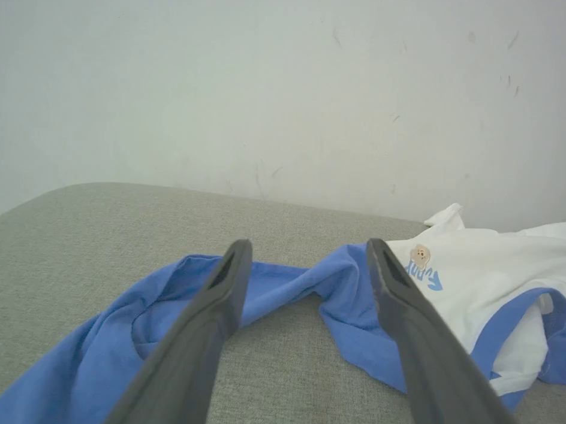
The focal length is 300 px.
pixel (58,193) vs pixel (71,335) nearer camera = Pixel (71,335).
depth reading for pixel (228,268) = 3.6 in.
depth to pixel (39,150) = 25.9 in.
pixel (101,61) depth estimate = 21.1 in.
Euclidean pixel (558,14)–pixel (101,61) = 29.1 in.
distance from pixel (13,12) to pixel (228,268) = 28.3 in.
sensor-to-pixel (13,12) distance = 20.5 in.
